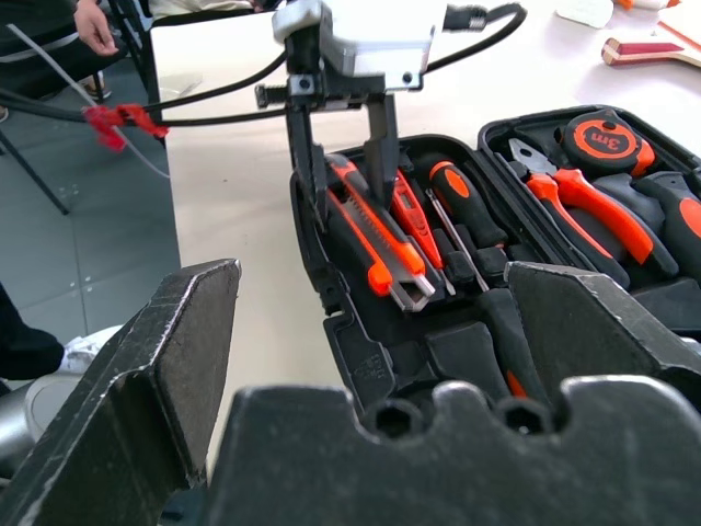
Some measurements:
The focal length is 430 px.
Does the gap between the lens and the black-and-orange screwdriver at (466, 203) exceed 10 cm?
yes
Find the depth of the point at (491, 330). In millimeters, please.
232 mm
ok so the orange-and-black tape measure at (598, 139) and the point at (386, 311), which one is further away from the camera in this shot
the orange-and-black tape measure at (598, 139)
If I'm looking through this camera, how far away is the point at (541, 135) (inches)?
13.1 in
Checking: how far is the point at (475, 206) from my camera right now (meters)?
0.283 m
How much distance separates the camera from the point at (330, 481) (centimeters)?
4.1 cm
